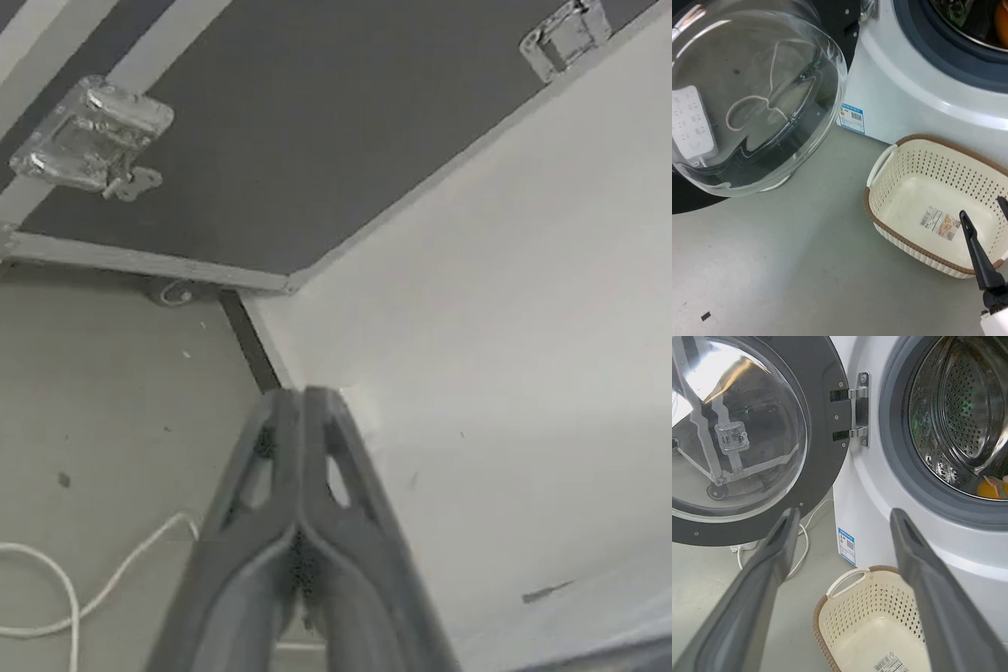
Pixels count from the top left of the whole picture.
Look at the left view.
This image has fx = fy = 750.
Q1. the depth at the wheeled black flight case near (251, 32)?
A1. Roughly 81.7 cm.

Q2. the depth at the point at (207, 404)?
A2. Roughly 114.3 cm.

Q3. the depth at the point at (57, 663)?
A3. Roughly 69.7 cm.

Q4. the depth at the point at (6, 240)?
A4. Roughly 88.3 cm.

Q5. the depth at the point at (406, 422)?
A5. Roughly 124.0 cm.

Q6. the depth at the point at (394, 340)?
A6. Roughly 127.8 cm.

